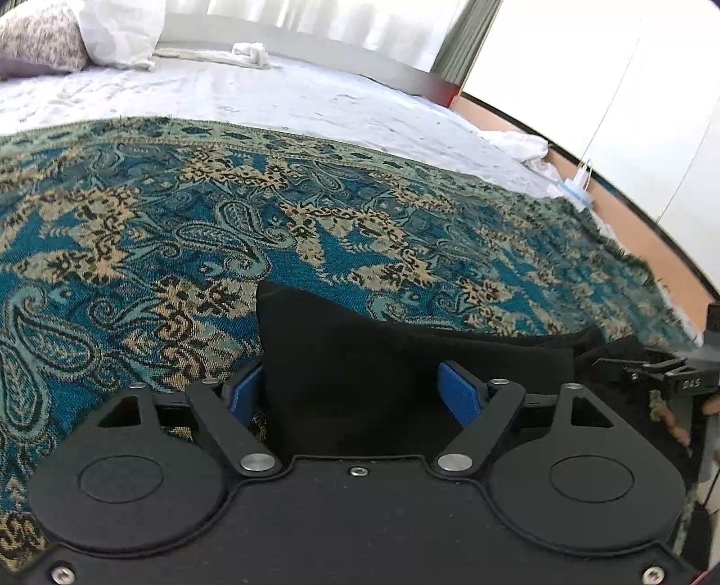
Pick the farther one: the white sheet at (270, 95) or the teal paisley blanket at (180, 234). The white sheet.
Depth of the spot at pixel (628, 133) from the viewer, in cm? 79.1 cm.
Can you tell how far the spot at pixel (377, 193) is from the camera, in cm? 36.2 cm.
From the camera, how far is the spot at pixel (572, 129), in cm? 98.4 cm.
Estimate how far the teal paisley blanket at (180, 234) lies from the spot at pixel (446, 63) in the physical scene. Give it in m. 1.765 m.
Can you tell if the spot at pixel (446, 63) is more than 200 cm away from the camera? No.
